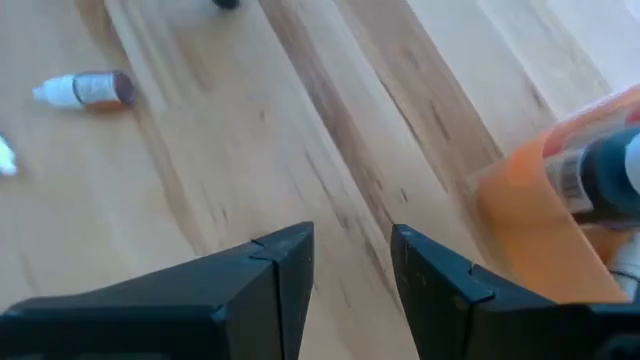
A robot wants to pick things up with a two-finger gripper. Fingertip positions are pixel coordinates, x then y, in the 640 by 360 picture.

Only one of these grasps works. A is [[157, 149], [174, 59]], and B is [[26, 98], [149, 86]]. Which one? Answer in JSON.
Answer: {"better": "B", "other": "misses"}

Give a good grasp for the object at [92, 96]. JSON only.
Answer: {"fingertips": [[88, 67], [90, 128]]}

